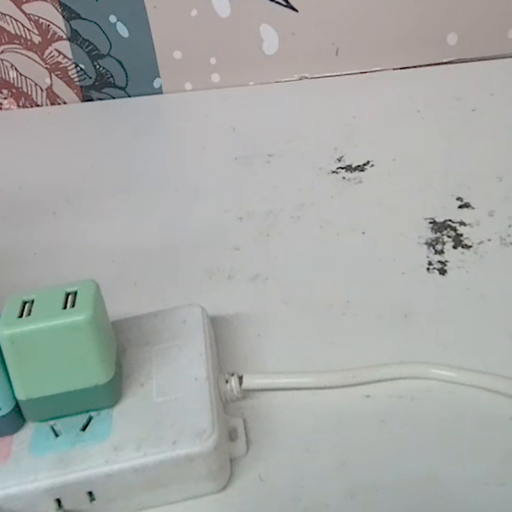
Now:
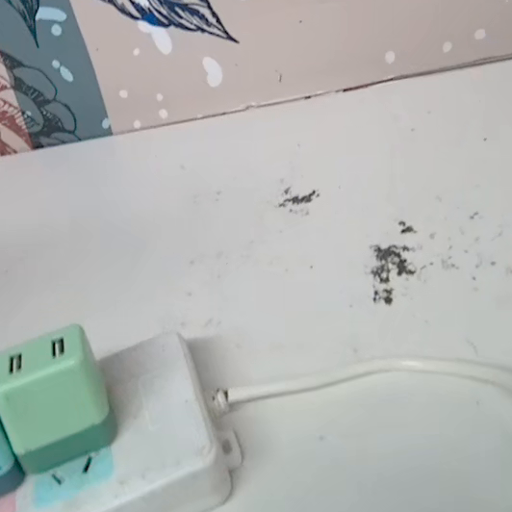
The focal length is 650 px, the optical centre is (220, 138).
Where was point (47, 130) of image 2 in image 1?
[98, 84]
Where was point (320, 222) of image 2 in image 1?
[373, 191]
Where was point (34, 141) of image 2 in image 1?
[84, 95]
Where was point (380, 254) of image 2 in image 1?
[435, 227]
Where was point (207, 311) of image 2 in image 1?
[253, 266]
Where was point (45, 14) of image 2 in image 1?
out of view
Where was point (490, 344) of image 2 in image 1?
out of view
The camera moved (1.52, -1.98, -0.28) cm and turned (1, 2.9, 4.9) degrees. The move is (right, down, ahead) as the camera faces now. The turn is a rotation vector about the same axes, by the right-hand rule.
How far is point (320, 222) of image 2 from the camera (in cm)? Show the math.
In image 1: (373, 191)
Lens distortion: small, but non-square pixels can throw off triangulation
Depth ≈ 42.3 cm
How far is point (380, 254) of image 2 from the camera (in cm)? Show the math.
In image 1: (435, 227)
Lens distortion: small, but non-square pixels can throw off triangulation
Depth ≈ 38.4 cm
